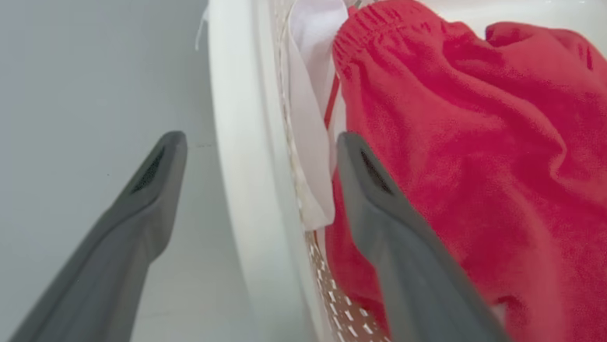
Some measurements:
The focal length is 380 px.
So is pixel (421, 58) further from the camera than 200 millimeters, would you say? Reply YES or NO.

NO.

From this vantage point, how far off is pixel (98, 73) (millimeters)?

221 millimeters.

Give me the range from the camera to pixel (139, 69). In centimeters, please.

22.4 centimeters.

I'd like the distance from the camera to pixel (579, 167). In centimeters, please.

13.2 centimeters.

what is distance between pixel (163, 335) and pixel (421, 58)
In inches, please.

7.7 inches.

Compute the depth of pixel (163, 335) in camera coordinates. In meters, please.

0.218 meters.

